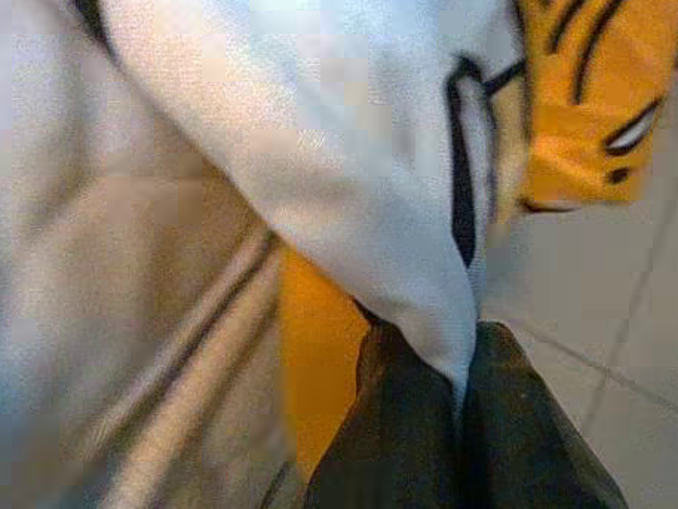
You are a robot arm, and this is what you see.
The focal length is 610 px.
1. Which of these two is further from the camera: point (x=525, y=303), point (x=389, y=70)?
point (x=525, y=303)
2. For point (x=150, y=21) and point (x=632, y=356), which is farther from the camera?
point (x=632, y=356)
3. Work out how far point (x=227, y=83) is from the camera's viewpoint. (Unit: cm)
7.0 cm
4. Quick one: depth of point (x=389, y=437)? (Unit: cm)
6.5 cm
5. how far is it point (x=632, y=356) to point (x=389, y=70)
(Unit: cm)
65.6 cm
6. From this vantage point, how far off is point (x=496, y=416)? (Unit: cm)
6.7 cm
